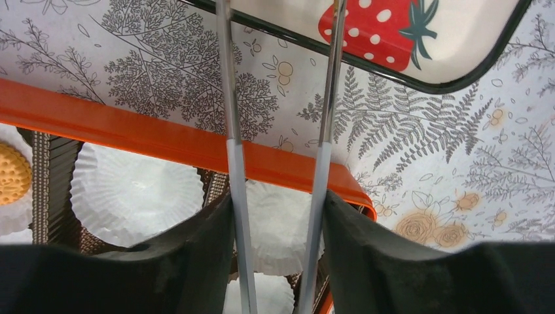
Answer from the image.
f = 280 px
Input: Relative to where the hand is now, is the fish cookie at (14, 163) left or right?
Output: left
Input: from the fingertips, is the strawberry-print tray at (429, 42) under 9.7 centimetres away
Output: no
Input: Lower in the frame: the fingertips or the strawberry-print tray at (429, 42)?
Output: the fingertips
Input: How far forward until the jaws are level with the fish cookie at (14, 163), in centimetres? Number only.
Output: 4.2
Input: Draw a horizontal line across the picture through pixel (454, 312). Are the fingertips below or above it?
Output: above
